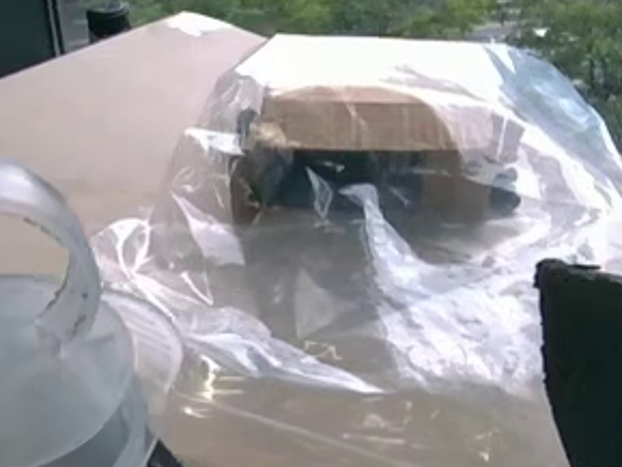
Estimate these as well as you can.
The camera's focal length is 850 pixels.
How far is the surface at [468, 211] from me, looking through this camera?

43.1 cm

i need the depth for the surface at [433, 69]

49.3 cm

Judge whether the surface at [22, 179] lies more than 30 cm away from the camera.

nope

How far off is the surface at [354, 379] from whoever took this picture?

35.9 cm

